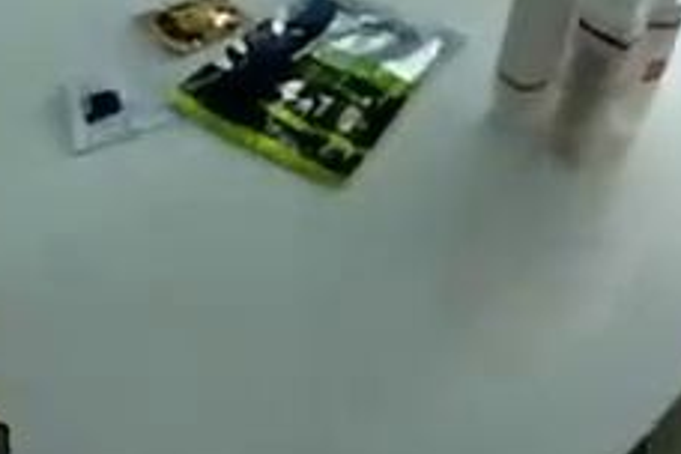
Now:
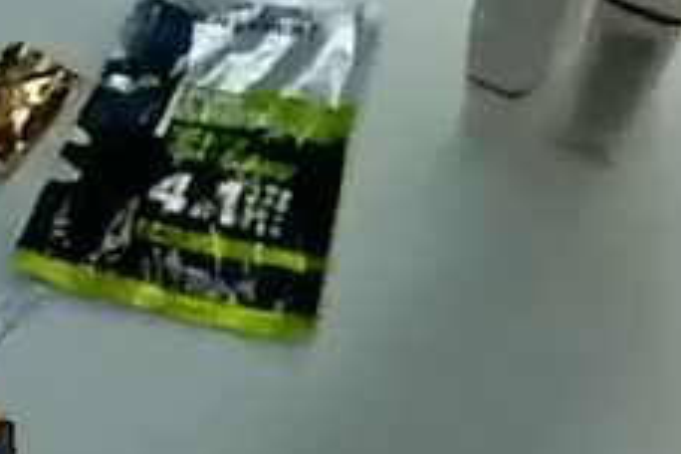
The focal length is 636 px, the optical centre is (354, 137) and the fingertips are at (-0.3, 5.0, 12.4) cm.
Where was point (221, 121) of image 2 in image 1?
[336, 66]
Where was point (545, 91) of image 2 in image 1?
[541, 91]
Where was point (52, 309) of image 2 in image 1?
[186, 129]
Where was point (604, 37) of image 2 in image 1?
[578, 51]
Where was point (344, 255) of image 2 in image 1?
[382, 157]
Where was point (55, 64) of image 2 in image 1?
[235, 6]
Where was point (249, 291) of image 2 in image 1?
[319, 154]
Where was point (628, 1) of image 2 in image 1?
[592, 26]
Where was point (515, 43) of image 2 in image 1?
[529, 52]
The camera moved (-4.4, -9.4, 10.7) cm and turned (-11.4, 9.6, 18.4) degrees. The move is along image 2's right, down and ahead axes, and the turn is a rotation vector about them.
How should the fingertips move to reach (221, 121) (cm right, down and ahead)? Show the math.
Match in image 1: (336, 66)
Lens distortion: small
With the camera's turn undone = (336, 66) rotated by (11.4, -9.6, -18.4) degrees = (182, -40)
Shift in y = -40 - 121 = -161 px
Pixels from centre = -40 - 137 = -177 px
Depth = (focal length * move down - pixels from centre * move ahead) / shift = (636 * (-9.4) - (-177) * 10.7) / (-161) = (-5978.4 - (-1893.9)) / (-161) = -4084.5 / (-161) = 25.4 cm
Right of the camera = (x - centre x) * depth / focal length = (221 - 354) * 25.4 / 636 = -5.3 cm
Down from the camera = (y - centre y) * depth / focal length = (121 - 137) * 25.4 / 636 = -0.6 cm
Offset = (right, down, depth) - fingertips = (-5.3, -0.6, 25.4) - (-0.3, 5.0, 12.4) = (-5.0, -5.6, 13.0) cm
Between the fingers? no
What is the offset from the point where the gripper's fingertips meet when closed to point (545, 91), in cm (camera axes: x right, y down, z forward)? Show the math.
Match in image 1: (541, 91)
Lens distortion: small
With the camera's turn undone = (541, 91) rotated by (11.4, -9.6, -18.4) degrees = (392, -76)
Shift in y = -76 - 91 = -167 px
Pixels from centre = -76 - 137 = -213 px
Depth = (focal length * move down - pixels from centre * move ahead) / shift = (636 * (-9.4) - (-213) * 10.7) / (-167) = (-5978.4 - (-2279.1)) / (-167) = -3699.3 / (-167) = 22.2 cm
Right of the camera: about 6.9 cm
Down from the camera: about -1.7 cm
Offset = (right, down, depth) - fingertips = (6.9, -1.7, 22.2) - (-0.3, 5.0, 12.4) = (7.2, -6.7, 9.8) cm
Between the fingers? no
